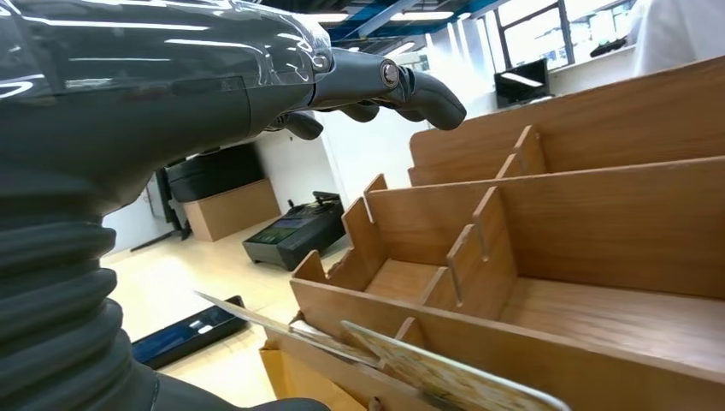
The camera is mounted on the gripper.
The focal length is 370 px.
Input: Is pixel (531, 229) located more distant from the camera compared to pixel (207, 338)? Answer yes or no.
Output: No.
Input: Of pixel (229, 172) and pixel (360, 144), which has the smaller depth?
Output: Pixel (360, 144).
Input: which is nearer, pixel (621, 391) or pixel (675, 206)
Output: Pixel (621, 391).
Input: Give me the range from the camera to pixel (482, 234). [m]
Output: Approx. 0.163 m.
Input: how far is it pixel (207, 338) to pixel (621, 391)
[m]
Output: Approx. 0.339 m.
